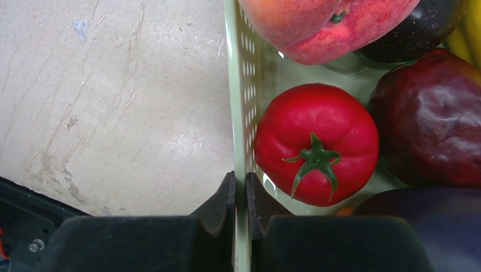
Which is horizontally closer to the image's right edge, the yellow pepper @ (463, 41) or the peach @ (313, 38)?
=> the yellow pepper
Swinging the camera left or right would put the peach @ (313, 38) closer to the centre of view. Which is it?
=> right
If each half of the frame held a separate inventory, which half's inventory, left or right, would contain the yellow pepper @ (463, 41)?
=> right
